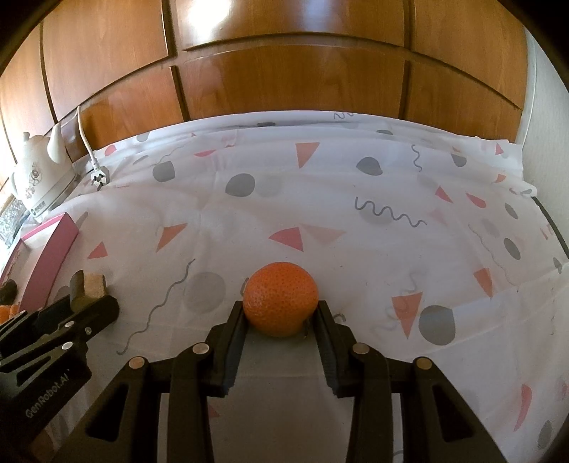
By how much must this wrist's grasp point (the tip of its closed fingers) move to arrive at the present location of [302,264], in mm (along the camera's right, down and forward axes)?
(14, -26, 16)

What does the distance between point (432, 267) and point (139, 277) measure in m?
0.219

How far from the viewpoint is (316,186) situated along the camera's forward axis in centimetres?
19.8

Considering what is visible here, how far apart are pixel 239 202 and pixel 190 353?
145 millimetres

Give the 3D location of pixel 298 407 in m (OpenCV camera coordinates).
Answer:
(0.009, 0.077, 0.086)

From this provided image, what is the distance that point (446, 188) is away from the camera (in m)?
0.193

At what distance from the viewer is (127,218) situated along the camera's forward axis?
18.5 centimetres

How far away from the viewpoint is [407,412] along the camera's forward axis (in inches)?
1.97

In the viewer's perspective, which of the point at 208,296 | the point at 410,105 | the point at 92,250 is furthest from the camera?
the point at 410,105

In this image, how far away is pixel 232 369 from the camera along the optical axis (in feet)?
0.248

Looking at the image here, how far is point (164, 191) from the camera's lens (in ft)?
0.685

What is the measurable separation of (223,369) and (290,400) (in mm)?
46

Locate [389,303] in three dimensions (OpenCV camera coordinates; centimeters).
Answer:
(6.8, 3.4, 12.0)

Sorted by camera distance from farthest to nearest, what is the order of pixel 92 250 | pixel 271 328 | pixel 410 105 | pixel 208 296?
pixel 410 105 → pixel 92 250 → pixel 208 296 → pixel 271 328

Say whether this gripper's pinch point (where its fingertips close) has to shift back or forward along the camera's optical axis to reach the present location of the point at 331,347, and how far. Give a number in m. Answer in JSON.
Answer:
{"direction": "back", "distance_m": 0.050}

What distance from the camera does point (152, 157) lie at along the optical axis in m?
0.284

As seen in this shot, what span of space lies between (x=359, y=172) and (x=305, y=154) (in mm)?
59

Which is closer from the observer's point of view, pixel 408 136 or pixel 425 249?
pixel 425 249

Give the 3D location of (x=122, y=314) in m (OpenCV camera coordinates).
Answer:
(-0.110, 0.046, 0.120)

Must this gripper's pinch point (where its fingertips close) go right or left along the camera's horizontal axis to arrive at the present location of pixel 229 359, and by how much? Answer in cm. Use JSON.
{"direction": "left", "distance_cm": 2.0}

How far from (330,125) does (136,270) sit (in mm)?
318

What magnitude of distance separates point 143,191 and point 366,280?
239 millimetres

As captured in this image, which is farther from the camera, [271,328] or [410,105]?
[410,105]

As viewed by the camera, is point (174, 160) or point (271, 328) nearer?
point (271, 328)

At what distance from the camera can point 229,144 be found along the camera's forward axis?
275 mm

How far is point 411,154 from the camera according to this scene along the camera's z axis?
0.665 ft

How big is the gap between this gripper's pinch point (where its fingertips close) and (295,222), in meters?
0.071
